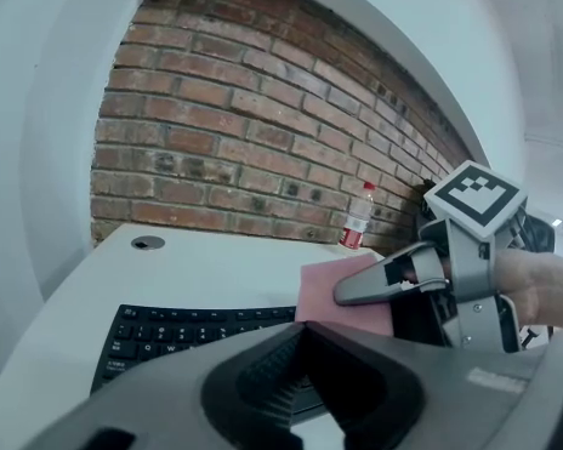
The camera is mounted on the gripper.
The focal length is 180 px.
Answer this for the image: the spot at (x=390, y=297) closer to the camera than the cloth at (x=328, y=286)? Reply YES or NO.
YES

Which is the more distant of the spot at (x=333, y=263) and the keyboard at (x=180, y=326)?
the spot at (x=333, y=263)

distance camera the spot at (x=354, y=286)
~15.7 centimeters

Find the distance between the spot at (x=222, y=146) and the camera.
~41.1 centimeters

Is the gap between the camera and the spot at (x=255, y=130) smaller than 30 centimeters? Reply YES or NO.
NO

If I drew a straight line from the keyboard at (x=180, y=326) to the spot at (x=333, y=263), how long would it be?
~17.3 centimeters

